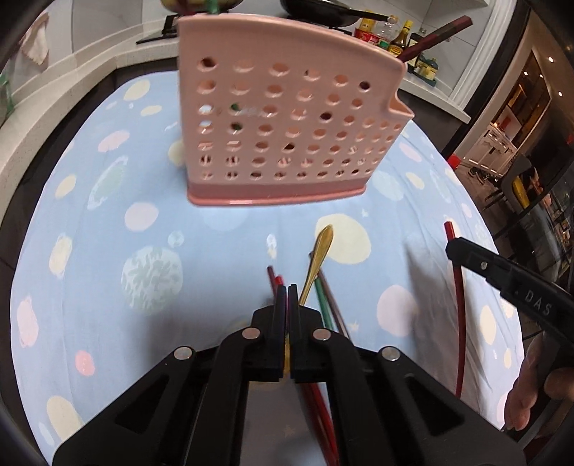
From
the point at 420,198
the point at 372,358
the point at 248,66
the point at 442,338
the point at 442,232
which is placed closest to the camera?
the point at 372,358

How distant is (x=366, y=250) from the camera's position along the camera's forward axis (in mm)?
190

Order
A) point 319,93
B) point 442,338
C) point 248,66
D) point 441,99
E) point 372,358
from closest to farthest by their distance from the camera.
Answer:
point 372,358
point 248,66
point 319,93
point 442,338
point 441,99

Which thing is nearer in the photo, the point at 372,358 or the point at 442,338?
the point at 372,358

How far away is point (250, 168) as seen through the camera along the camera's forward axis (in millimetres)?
157

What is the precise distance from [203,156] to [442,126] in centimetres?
102.3

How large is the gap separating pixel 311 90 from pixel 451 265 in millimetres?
240

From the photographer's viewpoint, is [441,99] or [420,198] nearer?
[420,198]

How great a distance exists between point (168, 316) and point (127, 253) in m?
0.060

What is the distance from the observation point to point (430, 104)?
0.608 meters

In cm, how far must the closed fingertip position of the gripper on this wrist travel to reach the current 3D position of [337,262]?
6.3

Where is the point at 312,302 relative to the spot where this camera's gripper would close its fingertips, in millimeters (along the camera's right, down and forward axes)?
(19, 16, 25)

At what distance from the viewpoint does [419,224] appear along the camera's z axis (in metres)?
0.228

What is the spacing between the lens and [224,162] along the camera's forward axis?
0.481ft

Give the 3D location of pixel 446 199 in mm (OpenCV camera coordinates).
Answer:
(252, -53, 281)

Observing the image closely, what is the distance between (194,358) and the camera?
0.208ft

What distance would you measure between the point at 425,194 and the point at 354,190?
13.4 cm

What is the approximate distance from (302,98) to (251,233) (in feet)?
0.353

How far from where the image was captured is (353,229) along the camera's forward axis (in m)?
0.199

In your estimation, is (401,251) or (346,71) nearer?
(346,71)

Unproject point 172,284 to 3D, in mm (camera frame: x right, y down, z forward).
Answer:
(-80, 36, 136)

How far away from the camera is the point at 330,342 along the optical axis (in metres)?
0.072

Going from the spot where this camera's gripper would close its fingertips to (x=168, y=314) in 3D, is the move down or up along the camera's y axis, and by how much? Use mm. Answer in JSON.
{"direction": "down", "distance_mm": 20}

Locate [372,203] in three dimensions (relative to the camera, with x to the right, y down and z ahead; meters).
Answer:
(0.093, -0.031, 0.225)

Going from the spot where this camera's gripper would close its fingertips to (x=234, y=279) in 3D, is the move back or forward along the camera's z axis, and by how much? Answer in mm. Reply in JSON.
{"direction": "forward", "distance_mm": 20}

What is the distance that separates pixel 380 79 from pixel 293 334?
0.152m

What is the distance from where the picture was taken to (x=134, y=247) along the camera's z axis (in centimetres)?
14.0
